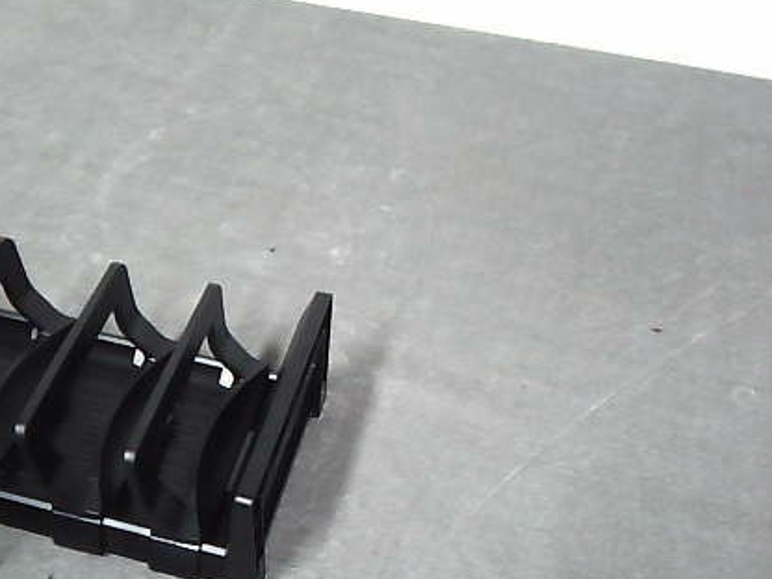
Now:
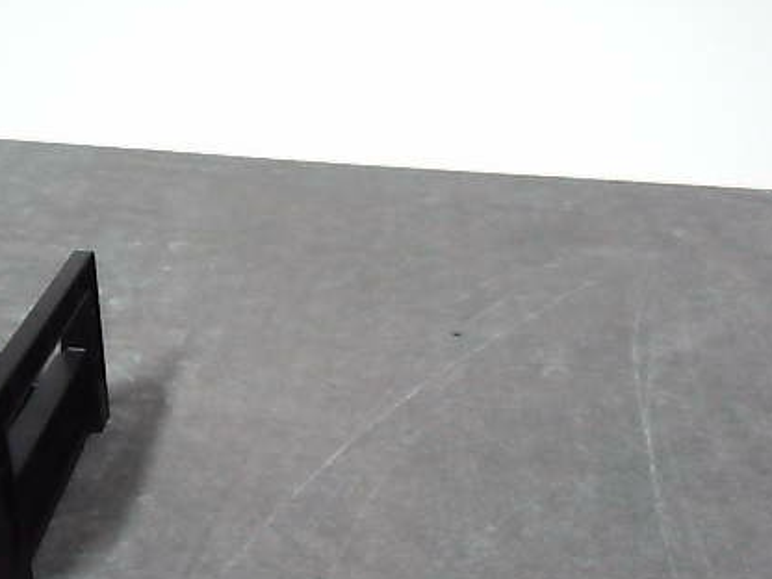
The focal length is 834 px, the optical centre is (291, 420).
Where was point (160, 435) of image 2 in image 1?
[367, 427]
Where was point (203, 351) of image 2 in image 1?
[411, 328]
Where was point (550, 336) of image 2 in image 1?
[752, 345]
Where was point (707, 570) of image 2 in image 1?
out of view
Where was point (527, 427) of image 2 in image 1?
[699, 463]
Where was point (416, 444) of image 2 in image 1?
[589, 469]
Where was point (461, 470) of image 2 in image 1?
[624, 506]
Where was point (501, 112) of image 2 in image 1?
out of view
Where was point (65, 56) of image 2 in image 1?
out of view
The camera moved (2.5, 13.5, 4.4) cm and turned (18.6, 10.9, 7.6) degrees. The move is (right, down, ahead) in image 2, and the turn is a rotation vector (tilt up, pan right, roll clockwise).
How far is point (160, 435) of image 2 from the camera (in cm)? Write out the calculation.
In image 1: (367, 427)
Lens distortion: small
With the camera's turn undone = (367, 427) rotated by (-18.6, -10.9, -7.6) degrees = (226, 709)
Disparity in y = 709 - 435 = 274 px
Pixels from centre = 709 - 420 = 289 px
Depth = (focal length * move down - pixels from centre * move ahead) / disparity = (834 * 13.5 - 289 * 4.4) / 274 = (11259 - 1271.6) / 274 = 9987.4 / 274 = 36.5 cm
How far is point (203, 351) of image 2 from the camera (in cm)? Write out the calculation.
In image 1: (411, 328)
Lens distortion: small
With the camera's turn undone = (411, 328) rotated by (-18.6, -10.9, -7.6) degrees = (256, 597)
Disparity in y = 597 - 351 = 246 px
Pixels from centre = 597 - 420 = 177 px
Depth = (focal length * move down - pixels from centre * move ahead) / disparity = (834 * 13.5 - 177 * 4.4) / 246 = (11259 - 778.8) / 246 = 10480.2 / 246 = 42.6 cm
